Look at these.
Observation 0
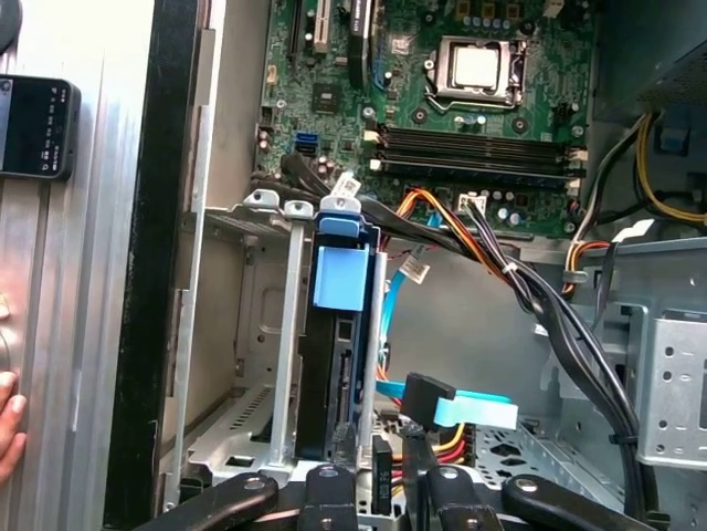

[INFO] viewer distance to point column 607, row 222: 12.9 in
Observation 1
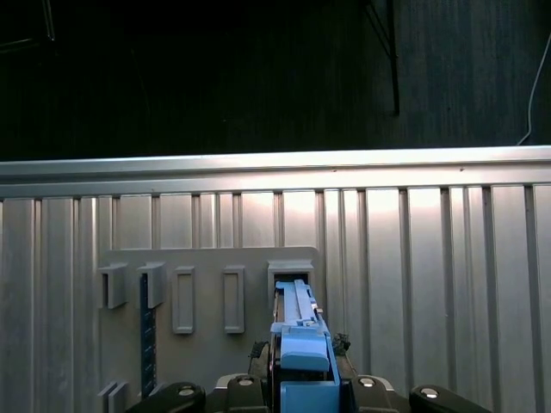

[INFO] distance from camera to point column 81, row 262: 12.8 in
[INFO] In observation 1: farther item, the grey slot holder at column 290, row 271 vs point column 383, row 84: point column 383, row 84
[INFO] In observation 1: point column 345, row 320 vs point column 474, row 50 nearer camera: point column 345, row 320
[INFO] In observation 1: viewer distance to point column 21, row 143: 45.2 in
